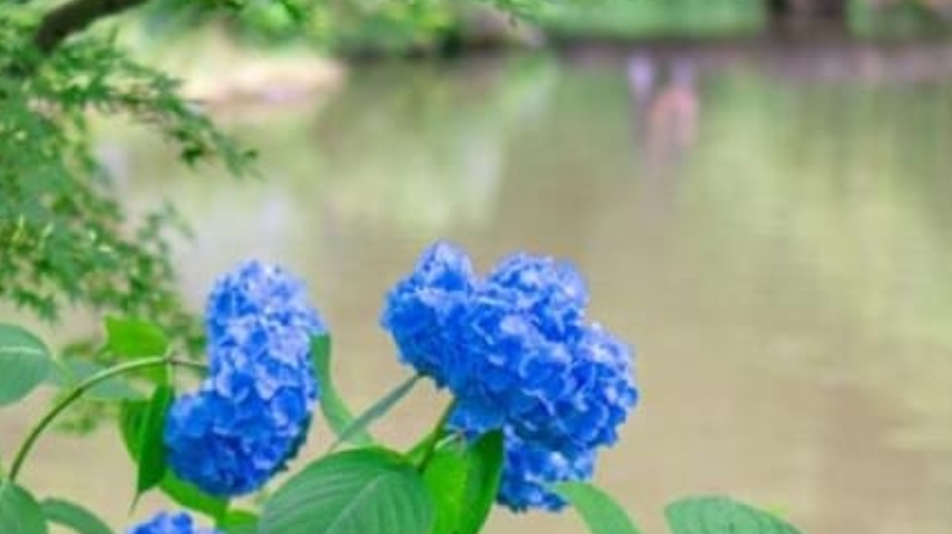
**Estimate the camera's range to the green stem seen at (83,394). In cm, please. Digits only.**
230.8

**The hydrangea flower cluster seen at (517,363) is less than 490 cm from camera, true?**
Yep.

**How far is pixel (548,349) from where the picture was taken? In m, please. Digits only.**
2.051

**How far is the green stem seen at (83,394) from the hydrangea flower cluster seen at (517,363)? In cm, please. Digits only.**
36.9

